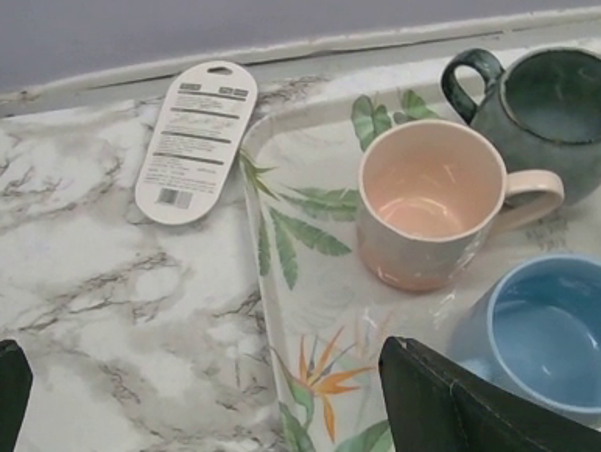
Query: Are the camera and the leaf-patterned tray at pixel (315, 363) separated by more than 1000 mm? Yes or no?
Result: no
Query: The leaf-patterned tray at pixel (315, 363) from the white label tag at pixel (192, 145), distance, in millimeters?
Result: As the crow flies, the leaf-patterned tray at pixel (315, 363) to the white label tag at pixel (192, 145) is 205 mm.
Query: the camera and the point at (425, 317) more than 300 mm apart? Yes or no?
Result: yes
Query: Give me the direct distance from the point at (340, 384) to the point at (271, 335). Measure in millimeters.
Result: The point at (340, 384) and the point at (271, 335) are 57 mm apart.
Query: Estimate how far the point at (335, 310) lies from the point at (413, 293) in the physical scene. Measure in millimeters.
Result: The 3D distance between the point at (413, 293) and the point at (335, 310) comes to 57 mm.
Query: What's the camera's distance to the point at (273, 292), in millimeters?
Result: Relative to the camera, the point at (273, 292) sits at a depth of 447 mm.
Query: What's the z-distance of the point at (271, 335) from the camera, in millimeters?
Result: Along the camera's viewing axis, the point at (271, 335) is 420 mm out.
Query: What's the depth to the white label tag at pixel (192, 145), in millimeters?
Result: The camera is separated from the white label tag at pixel (192, 145) by 500 mm.
